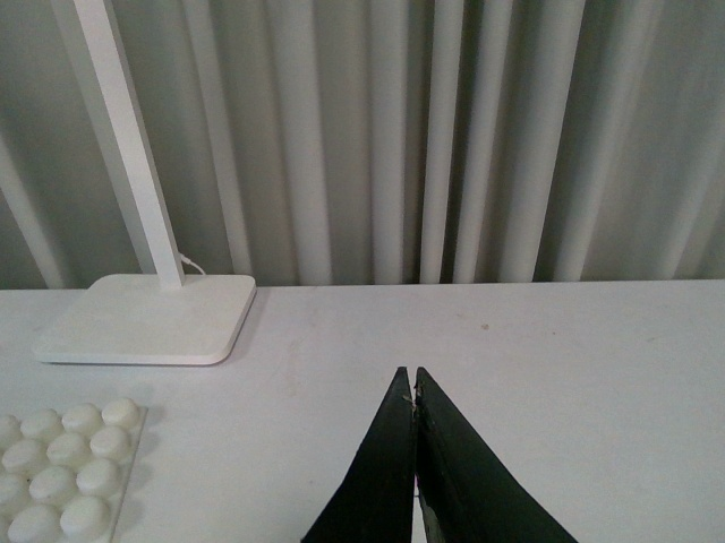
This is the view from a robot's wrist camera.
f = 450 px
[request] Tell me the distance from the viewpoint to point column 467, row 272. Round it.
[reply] approximately 0.59 m
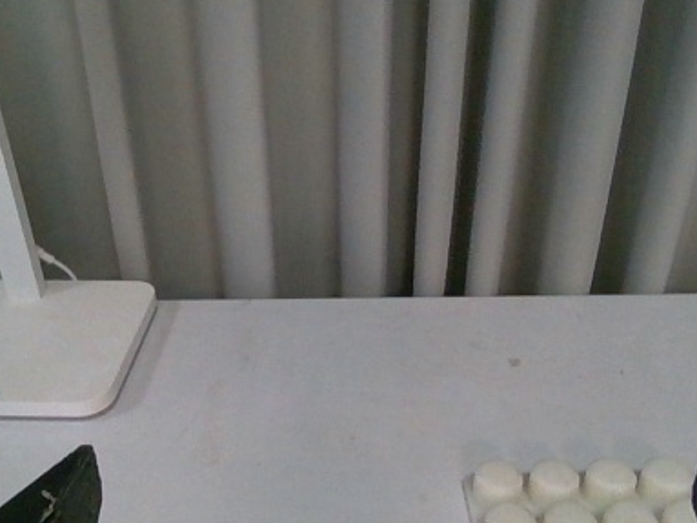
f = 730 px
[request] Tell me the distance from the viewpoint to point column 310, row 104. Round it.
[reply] approximately 0.57 m
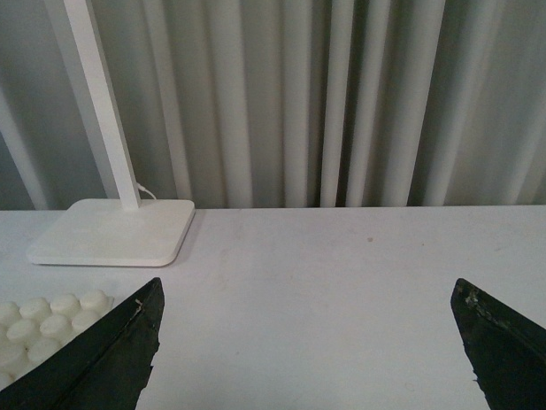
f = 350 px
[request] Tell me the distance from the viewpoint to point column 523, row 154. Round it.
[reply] approximately 0.56 m
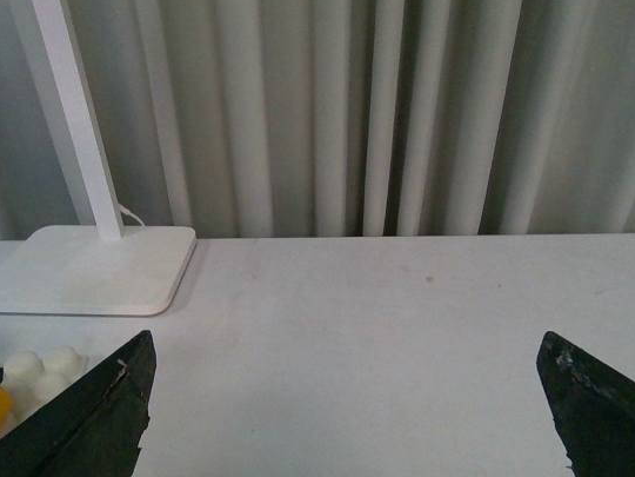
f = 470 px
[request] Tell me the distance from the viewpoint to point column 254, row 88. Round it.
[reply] approximately 0.53 m
